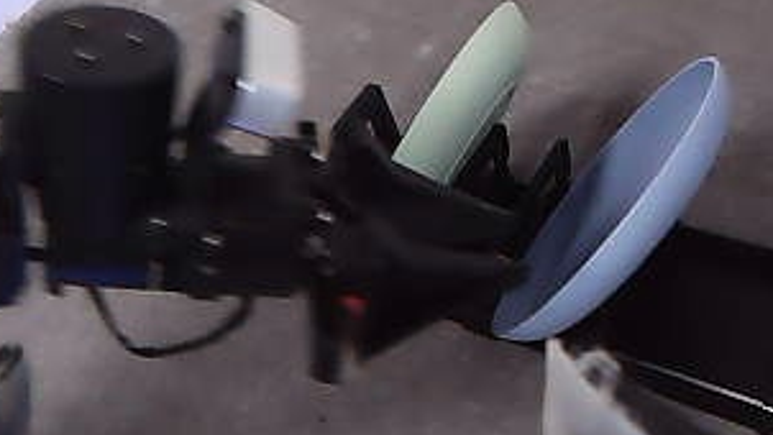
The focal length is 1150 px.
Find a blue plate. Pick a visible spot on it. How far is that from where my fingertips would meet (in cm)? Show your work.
Where the fingertips would meet: pixel (318, 429), depth ≈ 12.3 cm
Blue plate: pixel (587, 269), depth ≈ 56.9 cm
Ahead = object depth − fingertip depth = 56.9 − 12.3 = 44.6 cm
Right of the fingertips ≈ 13.6 cm
Down from the fingertips ≈ 2.8 cm
Distance = √(ahead² + right² + down²) = √(44.6² + 13.6² + 2.8²) = 46.7 cm
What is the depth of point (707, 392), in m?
0.632
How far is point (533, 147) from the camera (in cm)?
81.9
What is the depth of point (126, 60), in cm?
45.2
